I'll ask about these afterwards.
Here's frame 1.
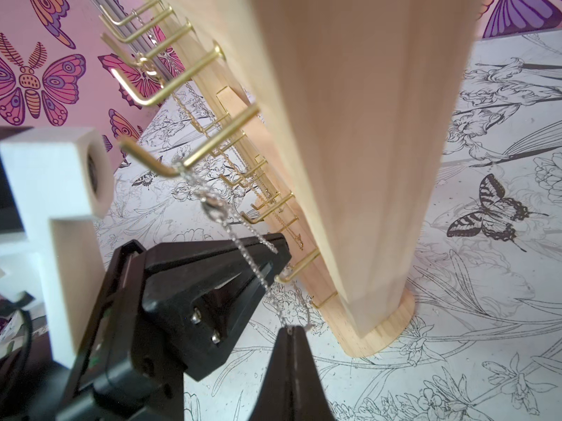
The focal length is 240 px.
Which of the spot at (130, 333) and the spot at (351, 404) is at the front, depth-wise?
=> Going with the spot at (130, 333).
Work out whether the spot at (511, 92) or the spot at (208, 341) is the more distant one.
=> Looks like the spot at (511, 92).
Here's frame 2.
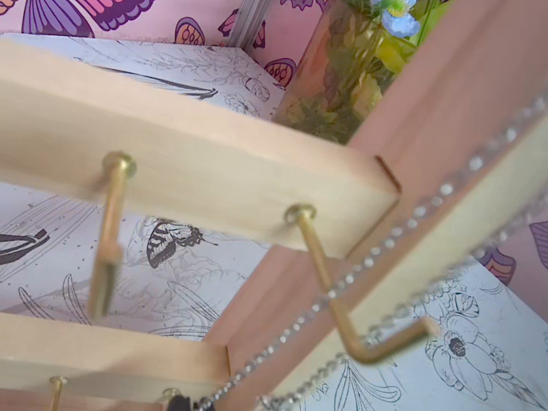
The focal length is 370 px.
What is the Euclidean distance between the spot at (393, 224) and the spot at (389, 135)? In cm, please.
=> Best guess: 2.0 centimetres.
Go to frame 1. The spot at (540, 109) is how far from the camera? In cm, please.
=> About 28.4 centimetres.
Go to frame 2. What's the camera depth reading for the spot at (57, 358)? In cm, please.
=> It's 10.0 centimetres away.
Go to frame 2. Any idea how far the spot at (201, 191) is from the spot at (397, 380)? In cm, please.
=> About 29.4 centimetres, straight-line.
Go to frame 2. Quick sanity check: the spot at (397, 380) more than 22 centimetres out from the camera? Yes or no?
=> yes
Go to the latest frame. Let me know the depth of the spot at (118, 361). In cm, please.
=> 10.7 centimetres or so.
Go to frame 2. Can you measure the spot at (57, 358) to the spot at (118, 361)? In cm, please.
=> Roughly 1.8 centimetres in a straight line.
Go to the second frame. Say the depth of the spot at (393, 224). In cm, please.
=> It's roughly 8.4 centimetres from the lens.
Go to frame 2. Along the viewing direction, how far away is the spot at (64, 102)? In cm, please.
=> Maybe 5.5 centimetres.
